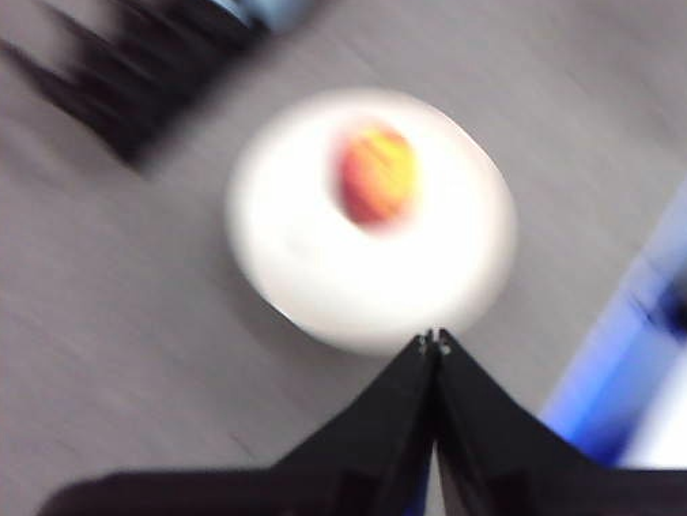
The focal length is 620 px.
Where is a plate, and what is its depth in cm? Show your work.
Position in the image: (329, 281)
Endpoints: (290, 321), (453, 122)
Size in the image = √((453 - 290)² + (321 - 122)²) = 257 px
Physical size ≈ 20.2 cm
Distance from the camera = focal length · physical size / size in the image = 620 · 20.2 / 257 = 48.7 cm
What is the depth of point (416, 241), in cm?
47.4
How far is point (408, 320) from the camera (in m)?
0.444
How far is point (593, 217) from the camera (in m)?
0.486
